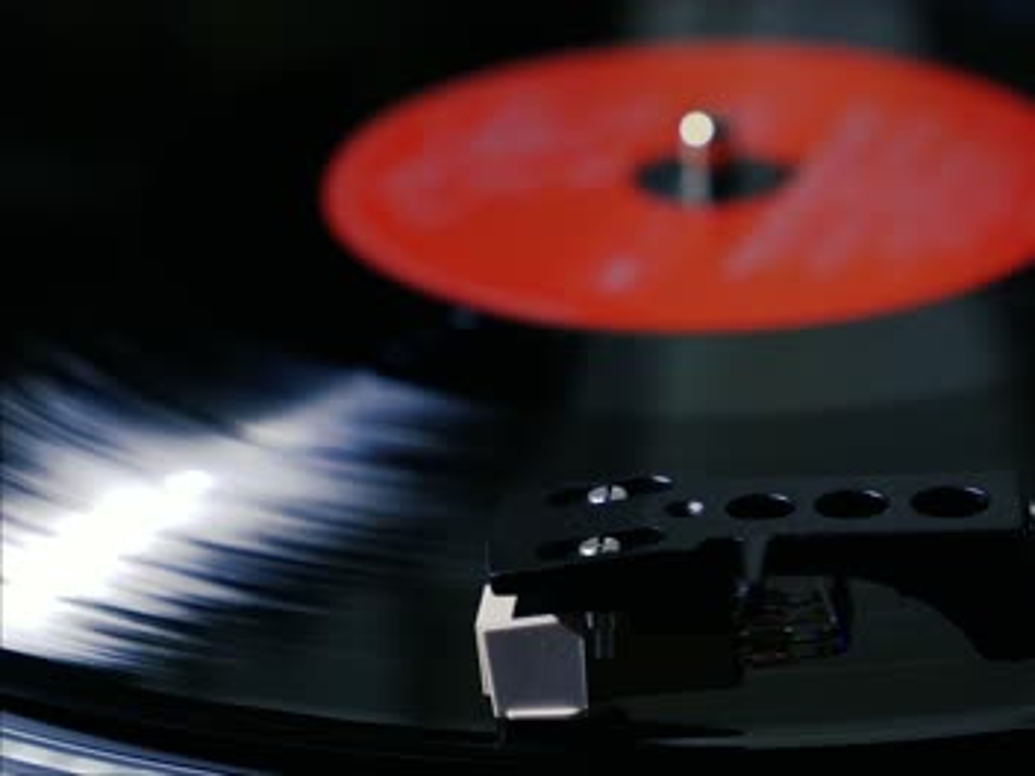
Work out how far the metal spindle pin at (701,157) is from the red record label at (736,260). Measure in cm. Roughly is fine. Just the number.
2
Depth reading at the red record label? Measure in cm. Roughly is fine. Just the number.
40
